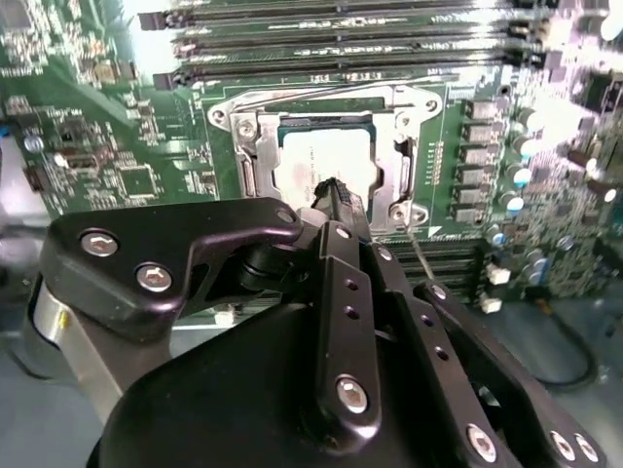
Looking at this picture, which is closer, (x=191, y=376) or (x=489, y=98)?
(x=191, y=376)

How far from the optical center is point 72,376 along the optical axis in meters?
0.080

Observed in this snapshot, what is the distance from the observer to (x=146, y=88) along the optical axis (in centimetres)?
16.7

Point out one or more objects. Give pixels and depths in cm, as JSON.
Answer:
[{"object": "cpu", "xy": [320, 157], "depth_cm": 17.5}]

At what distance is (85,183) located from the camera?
190 mm

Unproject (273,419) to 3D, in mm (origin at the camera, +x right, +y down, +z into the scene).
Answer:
(-6, 31, 63)

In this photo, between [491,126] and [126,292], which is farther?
[491,126]

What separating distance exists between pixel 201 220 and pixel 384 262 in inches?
2.32

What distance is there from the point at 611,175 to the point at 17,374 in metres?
0.327

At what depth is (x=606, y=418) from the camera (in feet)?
0.559

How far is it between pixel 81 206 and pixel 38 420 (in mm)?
106

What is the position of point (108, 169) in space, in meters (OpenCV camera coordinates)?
(-0.098, -0.030, 0.187)

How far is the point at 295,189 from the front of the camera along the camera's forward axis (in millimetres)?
184

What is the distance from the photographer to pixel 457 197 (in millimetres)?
191

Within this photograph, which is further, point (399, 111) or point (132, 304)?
point (399, 111)

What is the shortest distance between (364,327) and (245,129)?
0.117m

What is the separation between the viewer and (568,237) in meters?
0.209

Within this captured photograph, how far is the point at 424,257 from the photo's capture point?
213 millimetres
